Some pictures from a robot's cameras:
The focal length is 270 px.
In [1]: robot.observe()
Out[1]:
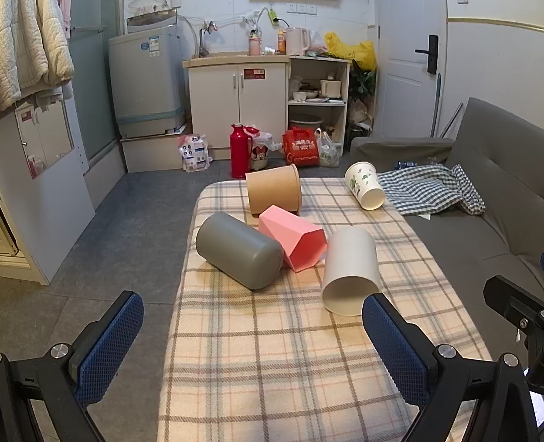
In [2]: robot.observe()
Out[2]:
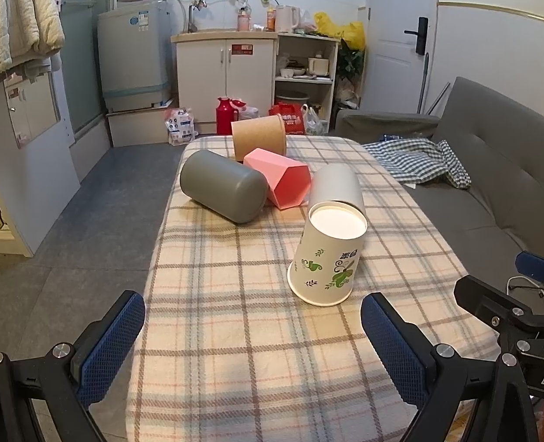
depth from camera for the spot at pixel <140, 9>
about 119.2cm
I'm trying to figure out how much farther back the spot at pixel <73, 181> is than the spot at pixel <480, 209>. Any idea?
about 40.9cm
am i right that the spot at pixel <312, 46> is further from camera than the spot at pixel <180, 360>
yep
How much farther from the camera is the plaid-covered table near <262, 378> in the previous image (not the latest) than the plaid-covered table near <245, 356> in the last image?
3.5cm
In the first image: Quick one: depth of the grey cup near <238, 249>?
about 32.0cm
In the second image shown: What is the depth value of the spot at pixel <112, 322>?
about 7.6cm
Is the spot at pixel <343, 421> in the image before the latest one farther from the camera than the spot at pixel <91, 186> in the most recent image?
nope
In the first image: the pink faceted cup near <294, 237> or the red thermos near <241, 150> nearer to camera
the pink faceted cup
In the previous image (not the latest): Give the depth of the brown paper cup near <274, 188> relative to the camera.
about 44.2cm
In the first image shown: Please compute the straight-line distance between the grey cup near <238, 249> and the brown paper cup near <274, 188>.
about 15.8cm
